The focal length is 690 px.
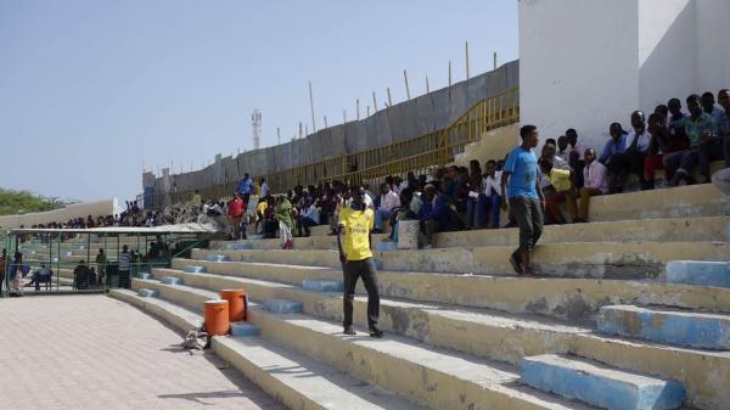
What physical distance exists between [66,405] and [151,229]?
13.4 meters

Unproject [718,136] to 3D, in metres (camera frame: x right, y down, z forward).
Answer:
(3.47, -0.67, 6.78)

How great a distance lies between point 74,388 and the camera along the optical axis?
23.9 feet

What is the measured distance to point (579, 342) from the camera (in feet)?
14.5

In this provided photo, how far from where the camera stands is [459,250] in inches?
303

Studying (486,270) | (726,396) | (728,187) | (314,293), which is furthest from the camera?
(314,293)

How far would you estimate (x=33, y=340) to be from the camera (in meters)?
11.0

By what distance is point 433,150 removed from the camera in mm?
15477

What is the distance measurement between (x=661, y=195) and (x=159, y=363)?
6175 millimetres

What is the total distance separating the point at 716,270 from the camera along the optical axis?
455cm

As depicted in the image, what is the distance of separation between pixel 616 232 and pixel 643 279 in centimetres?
129

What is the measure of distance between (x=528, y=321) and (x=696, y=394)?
183cm

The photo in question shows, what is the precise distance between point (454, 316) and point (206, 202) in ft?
79.2

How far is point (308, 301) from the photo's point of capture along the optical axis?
898 centimetres

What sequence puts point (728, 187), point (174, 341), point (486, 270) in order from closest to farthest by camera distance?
point (728, 187)
point (486, 270)
point (174, 341)

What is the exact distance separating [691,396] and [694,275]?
51.3 inches

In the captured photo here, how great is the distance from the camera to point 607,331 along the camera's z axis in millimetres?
4551

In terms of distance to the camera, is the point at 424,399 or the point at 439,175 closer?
the point at 424,399

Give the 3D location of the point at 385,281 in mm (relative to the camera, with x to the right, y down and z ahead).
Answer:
(243, 929, 8367)

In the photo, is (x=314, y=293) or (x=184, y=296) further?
(x=184, y=296)

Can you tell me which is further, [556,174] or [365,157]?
[365,157]

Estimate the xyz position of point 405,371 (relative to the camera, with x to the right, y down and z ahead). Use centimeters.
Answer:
(31, 127, 526)

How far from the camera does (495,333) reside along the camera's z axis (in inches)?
203
